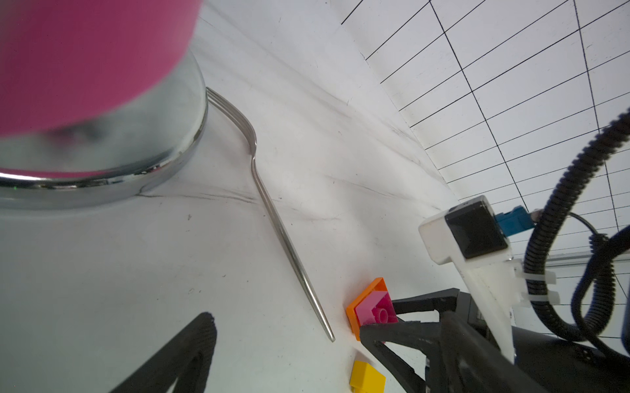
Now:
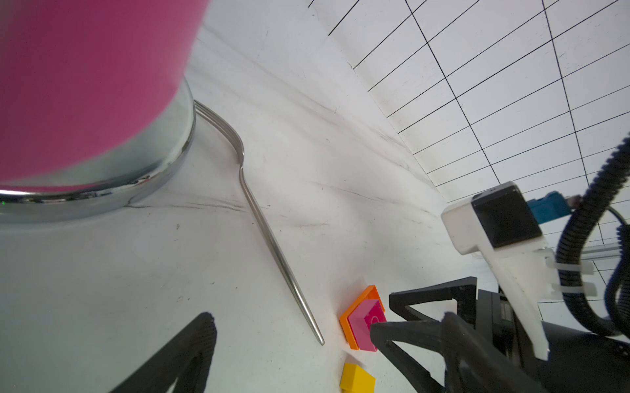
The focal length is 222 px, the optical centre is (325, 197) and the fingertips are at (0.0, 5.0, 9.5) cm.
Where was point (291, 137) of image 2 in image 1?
[303, 128]
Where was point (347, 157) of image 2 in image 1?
[359, 151]
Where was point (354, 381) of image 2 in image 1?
[365, 380]
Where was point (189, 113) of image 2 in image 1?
[201, 100]
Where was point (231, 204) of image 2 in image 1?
[242, 196]
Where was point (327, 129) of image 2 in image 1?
[339, 121]
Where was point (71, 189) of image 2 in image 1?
[83, 176]
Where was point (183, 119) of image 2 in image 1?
[195, 106]
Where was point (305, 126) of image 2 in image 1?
[317, 118]
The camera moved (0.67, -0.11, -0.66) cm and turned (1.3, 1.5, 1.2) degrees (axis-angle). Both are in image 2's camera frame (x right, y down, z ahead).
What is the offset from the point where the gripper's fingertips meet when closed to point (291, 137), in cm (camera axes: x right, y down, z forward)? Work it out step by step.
Same point in image 1: (303, 128)
Lens distortion: small
Corrected for the turn = (303, 128) rotated by (-1.3, -1.5, -1.2) degrees = (296, 134)
Disparity in x = 296 - 291 = 5 px, too small to triangulate
Depth by eye ≈ 26.0 cm
Right of the camera ≈ -4.0 cm
Down from the camera ≈ -6.7 cm
Offset = (right, down, depth) - fingertips = (-4.0, -6.7, 26.0) - (0.0, 5.0, 9.5) = (-4.0, -11.7, 16.5) cm
Is that point where the fingertips would close? no
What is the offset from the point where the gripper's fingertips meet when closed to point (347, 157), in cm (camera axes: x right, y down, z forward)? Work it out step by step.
Same point in image 1: (359, 151)
Lens distortion: small
Corrected for the turn = (359, 151) rotated by (-1.3, -1.5, -1.2) degrees = (352, 156)
Disparity in x = 352 - 347 = 5 px, too small to triangulate
Depth by eye ≈ 34.0 cm
Right of the camera ≈ 3.3 cm
Down from the camera ≈ -5.7 cm
Offset = (right, down, depth) - fingertips = (3.3, -5.7, 34.0) - (0.0, 5.0, 9.5) = (3.3, -10.7, 24.5) cm
Is that point where the fingertips would close? no
